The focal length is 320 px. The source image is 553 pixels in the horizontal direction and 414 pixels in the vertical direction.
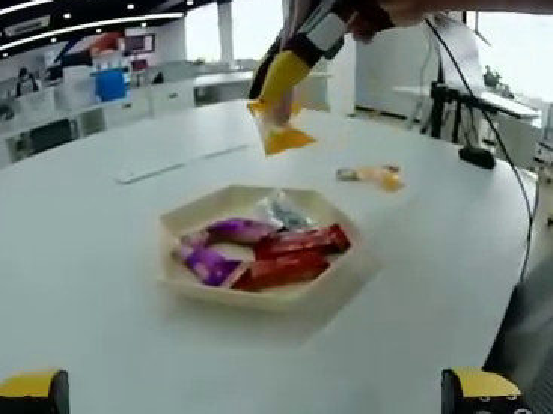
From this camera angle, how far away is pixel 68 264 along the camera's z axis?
314 millimetres

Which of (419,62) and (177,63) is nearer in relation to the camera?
(177,63)

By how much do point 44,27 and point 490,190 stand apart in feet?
24.143

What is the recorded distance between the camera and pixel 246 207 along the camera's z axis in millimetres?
403

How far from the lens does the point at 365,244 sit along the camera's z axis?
0.348 metres

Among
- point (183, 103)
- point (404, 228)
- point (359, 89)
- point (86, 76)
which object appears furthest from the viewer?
point (359, 89)

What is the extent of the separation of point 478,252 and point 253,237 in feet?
0.892

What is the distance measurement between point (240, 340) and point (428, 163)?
551 mm

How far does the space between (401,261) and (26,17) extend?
6.737m

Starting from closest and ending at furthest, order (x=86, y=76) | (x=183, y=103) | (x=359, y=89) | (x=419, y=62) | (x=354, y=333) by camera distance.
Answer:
(x=354, y=333) < (x=86, y=76) < (x=183, y=103) < (x=419, y=62) < (x=359, y=89)

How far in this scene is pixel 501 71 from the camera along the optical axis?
118.58 inches

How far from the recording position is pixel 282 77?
0.251m

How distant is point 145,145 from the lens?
2.520 ft

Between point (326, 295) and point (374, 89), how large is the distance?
5.154 metres

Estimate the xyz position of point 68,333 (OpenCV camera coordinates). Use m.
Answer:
(-0.183, 0.109, 0.222)

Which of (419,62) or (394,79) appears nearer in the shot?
(419,62)

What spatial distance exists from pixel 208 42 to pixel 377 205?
6.386m

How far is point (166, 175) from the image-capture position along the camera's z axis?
55.8cm

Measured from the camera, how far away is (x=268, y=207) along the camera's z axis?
37.9 cm

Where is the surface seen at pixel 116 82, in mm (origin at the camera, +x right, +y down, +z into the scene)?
(-1249, -1036, 2188)

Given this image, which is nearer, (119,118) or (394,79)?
(119,118)

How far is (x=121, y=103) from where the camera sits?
2.180 meters

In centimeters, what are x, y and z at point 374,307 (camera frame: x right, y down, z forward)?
(8.7, 8.6, 25.9)
